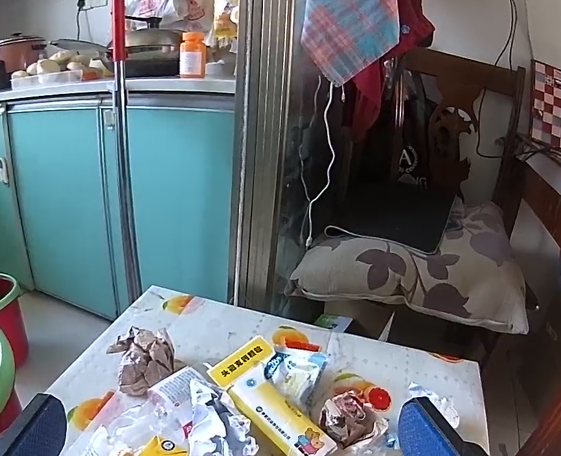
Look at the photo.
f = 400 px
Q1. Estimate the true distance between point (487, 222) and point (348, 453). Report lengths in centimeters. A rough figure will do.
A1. 75 cm.

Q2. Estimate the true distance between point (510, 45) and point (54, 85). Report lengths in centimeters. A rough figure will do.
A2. 129 cm.

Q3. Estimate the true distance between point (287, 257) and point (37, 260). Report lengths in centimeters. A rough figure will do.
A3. 96 cm.

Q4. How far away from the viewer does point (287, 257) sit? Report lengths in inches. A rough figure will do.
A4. 30 in.

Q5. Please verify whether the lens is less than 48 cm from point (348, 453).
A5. Yes.

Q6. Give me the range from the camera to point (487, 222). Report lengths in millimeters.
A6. 901 mm.

